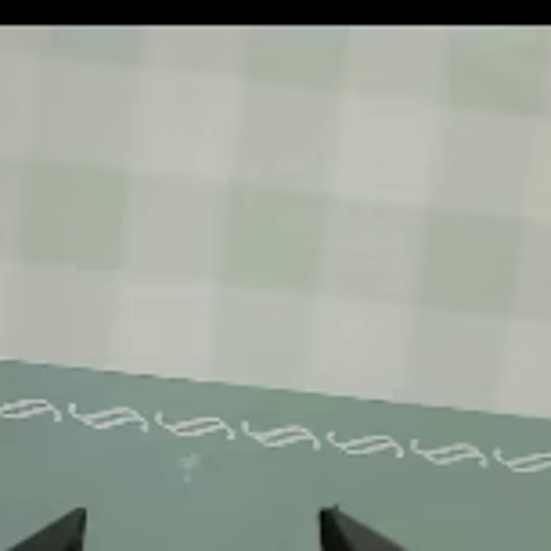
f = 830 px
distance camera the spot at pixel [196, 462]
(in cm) 33.1 cm
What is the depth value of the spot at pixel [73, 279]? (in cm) 32.6 cm
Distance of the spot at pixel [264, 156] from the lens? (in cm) 33.8 cm
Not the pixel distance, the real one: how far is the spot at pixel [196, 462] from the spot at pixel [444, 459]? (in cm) 10.4 cm
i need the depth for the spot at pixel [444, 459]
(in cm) 34.6 cm
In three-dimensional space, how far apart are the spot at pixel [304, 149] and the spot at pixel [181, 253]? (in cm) 6.4 cm
